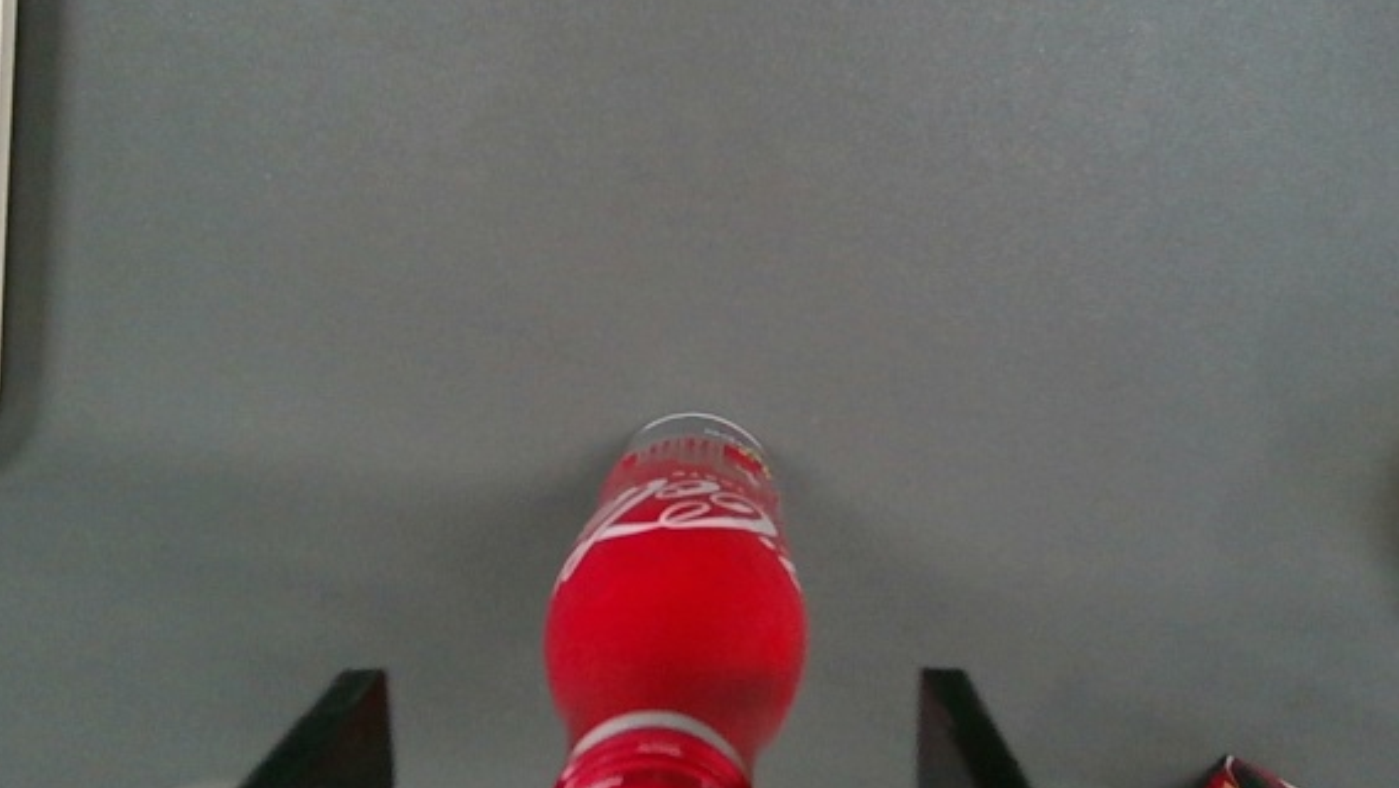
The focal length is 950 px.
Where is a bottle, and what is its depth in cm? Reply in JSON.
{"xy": [678, 624], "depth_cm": 16.8}
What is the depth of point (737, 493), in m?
0.216
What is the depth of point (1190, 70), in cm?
28.2
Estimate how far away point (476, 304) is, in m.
0.288
